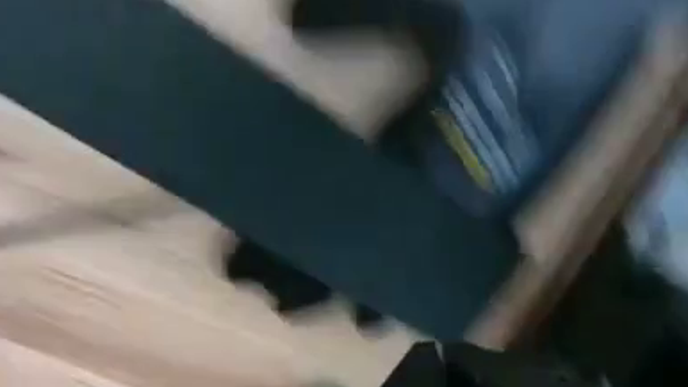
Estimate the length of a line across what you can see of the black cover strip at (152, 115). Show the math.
Actual size ≈ 5.9 cm
Opposite edges: (124, 163), (203, 30)
Apparent size = sqrt((203 - 124)^2 + (163 - 30)^2) = 155 px
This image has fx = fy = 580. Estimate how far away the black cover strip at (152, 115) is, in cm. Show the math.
Distance = focal length * actual size / apparent size = 580 * 5.9 / 155 = 22.1 cm
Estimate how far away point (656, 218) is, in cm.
23.8
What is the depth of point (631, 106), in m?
0.244
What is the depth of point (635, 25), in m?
0.204
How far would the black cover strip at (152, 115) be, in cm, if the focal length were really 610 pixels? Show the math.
Distance = focal length * actual size / apparent size = 610 * 5.9 / 155 = 23.2 cm
